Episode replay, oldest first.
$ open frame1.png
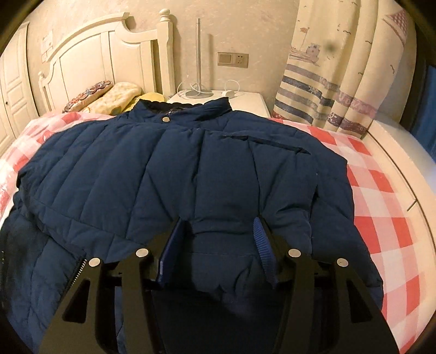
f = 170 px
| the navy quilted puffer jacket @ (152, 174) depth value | 0.138 metres |
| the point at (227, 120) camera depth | 0.257 metres |
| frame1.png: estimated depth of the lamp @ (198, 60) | 0.758 metres |
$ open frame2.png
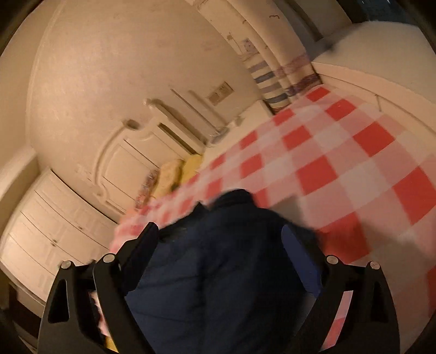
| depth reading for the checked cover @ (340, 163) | 0.198 metres |
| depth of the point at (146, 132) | 1.177 metres |
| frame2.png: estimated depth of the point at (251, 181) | 0.335 metres |
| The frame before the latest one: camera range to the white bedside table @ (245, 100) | 0.792 metres |
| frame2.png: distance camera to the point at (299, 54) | 0.284 metres |
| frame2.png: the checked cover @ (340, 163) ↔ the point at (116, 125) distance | 1.510 metres |
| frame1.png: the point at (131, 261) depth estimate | 0.066 metres |
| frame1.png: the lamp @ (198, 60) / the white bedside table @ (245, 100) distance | 0.361 metres |
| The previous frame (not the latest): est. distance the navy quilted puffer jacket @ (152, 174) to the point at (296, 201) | 0.120 metres |
